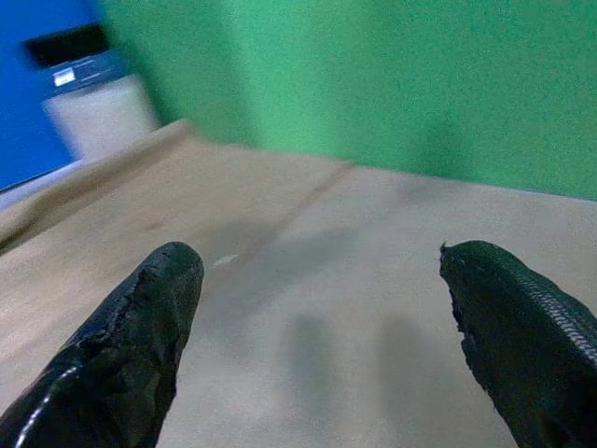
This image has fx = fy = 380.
point (361, 423) camera distance: 163 mm
point (474, 217) distance to camera: 260 mm
more distant: point (227, 260) or point (318, 87): Point (318, 87)
range point (361, 423) to point (318, 87): 260 mm
